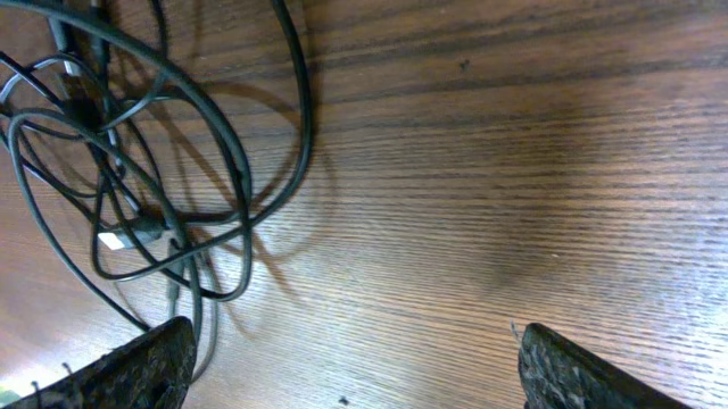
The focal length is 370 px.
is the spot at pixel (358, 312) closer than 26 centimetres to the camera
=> Yes
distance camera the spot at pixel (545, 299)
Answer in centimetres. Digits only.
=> 10.8
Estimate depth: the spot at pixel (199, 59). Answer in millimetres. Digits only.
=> 141
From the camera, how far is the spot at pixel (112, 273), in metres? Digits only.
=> 0.255
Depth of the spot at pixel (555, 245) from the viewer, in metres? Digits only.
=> 0.101
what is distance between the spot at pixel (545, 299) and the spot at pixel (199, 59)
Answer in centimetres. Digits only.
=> 14.7
